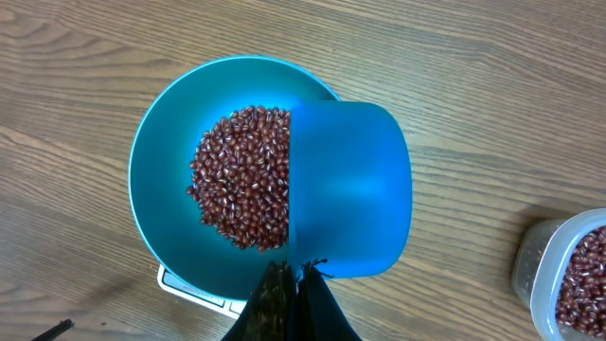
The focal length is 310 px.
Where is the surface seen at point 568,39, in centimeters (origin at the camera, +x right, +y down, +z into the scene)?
(24.9, -12.0, 28.3)

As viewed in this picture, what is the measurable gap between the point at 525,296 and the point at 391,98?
0.687ft

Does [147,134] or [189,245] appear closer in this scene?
[147,134]

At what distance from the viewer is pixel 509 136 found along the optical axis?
288 millimetres

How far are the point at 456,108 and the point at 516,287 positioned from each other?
0.567ft

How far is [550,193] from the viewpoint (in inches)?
11.23

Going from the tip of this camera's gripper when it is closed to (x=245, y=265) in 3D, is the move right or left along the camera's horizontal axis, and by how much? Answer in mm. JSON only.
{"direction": "left", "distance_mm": 44}

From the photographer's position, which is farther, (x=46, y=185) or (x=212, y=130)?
(x=46, y=185)

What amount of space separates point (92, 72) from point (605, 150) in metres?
0.51

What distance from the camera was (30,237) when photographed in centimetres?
33.3

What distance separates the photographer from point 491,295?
291mm

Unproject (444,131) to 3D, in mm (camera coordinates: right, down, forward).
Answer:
(138, -36, 293)

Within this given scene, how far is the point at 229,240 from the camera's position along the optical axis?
26.4cm

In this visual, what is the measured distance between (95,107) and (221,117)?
0.16m

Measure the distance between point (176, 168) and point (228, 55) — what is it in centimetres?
13.4

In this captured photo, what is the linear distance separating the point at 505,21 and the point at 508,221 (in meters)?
0.19

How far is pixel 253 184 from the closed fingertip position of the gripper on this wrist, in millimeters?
161

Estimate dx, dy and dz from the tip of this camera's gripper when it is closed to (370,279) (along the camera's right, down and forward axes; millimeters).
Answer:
(69, 74, 206)

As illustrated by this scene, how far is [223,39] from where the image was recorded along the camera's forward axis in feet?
1.02

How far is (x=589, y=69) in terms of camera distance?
0.28 m

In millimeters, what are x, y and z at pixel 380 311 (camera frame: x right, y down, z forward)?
(78, 140, 301)

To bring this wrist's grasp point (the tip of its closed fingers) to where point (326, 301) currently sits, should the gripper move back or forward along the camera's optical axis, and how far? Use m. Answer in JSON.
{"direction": "back", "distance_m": 0.026}

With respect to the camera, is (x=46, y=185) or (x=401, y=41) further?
(x=46, y=185)

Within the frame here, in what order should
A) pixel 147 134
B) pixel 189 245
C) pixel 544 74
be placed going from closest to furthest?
1. pixel 147 134
2. pixel 189 245
3. pixel 544 74

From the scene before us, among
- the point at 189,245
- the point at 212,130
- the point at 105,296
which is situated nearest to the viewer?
the point at 189,245

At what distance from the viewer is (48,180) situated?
0.33 m

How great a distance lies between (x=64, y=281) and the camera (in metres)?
0.33
